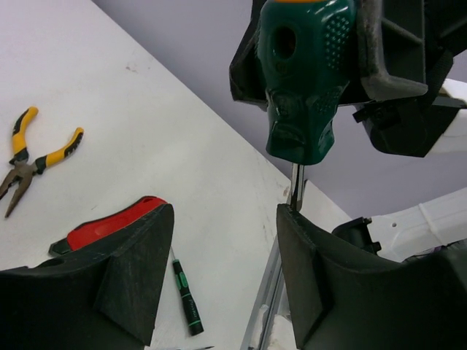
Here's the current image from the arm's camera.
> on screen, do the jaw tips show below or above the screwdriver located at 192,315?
above
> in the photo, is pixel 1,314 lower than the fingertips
yes
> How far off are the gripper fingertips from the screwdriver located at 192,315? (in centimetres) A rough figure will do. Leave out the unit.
26
